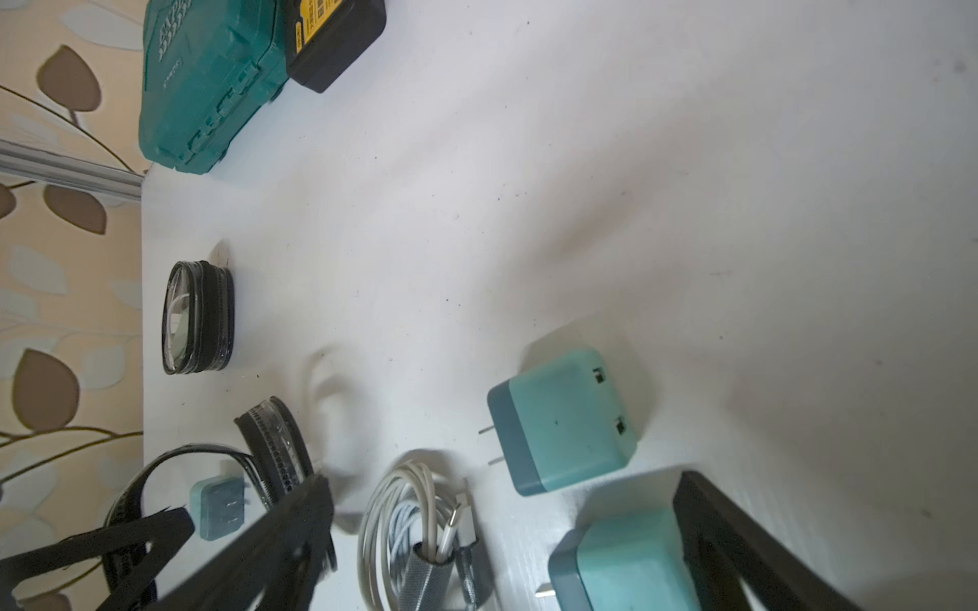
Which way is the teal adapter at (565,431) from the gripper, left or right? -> right
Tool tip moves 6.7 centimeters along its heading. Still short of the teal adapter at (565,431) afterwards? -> no
